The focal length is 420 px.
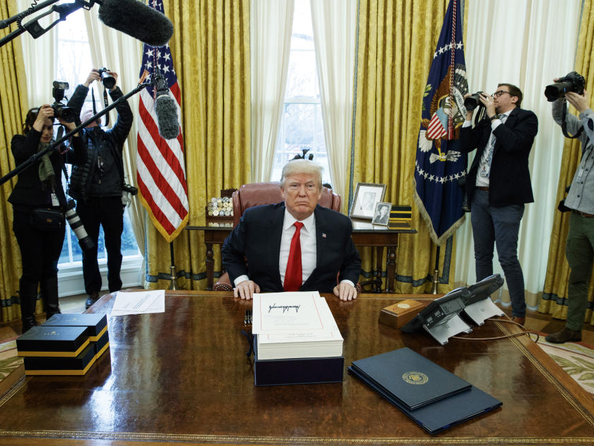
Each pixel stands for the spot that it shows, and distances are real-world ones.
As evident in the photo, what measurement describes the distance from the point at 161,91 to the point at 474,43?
2.85 meters

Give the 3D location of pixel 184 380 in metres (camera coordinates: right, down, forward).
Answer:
(-0.28, 0.40, 1.07)

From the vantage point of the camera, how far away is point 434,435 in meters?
0.89

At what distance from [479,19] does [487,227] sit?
1678 millimetres

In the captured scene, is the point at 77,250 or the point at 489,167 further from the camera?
the point at 77,250

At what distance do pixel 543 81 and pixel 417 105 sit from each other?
0.97 m

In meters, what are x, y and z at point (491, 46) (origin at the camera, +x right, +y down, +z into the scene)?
(1.54, -1.40, 3.33)

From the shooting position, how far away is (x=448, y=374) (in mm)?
1072

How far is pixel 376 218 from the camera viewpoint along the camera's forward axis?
3128 mm

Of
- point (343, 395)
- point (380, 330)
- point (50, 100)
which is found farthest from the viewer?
point (50, 100)

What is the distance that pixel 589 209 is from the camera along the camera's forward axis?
8.13 ft

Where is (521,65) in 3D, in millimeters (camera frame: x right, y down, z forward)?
(1735, -1212, 3256)

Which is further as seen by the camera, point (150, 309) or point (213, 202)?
point (213, 202)

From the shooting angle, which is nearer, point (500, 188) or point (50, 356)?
point (50, 356)

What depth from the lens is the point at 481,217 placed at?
117 inches

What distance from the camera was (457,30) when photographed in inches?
122

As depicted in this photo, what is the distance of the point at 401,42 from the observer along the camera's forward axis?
10.7ft

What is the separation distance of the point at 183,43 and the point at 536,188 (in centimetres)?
300

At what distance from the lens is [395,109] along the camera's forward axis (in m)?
3.35

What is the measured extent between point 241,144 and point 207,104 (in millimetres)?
409

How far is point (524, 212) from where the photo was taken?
3.40m

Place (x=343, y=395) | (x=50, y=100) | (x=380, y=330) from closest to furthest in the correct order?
(x=343, y=395) → (x=380, y=330) → (x=50, y=100)

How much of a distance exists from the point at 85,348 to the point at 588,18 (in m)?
3.57
